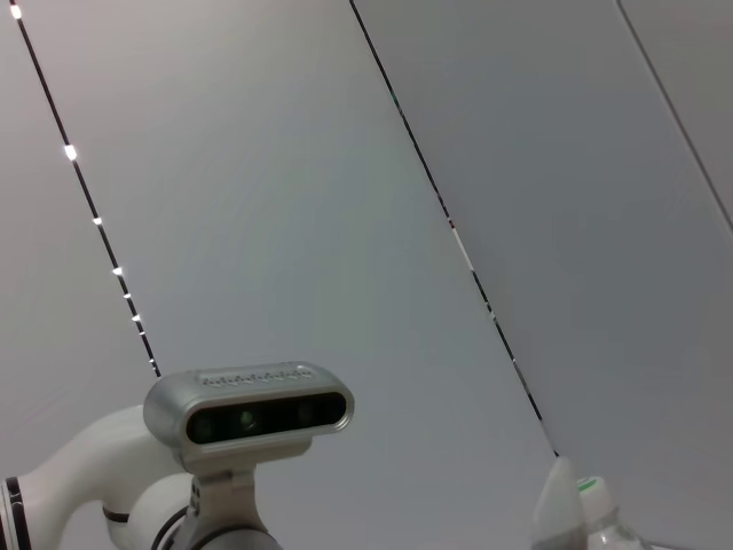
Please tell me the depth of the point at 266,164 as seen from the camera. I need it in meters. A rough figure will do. About 0.83 m.
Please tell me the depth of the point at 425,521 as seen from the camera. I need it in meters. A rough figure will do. About 0.80 m.
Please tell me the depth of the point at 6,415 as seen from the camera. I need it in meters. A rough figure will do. About 0.70 m.
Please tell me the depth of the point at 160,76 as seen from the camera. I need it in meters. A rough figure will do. About 0.82 m.
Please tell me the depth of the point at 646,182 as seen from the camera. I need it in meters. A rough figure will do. About 0.56 m.
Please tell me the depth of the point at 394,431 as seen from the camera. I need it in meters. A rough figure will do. About 0.81 m.
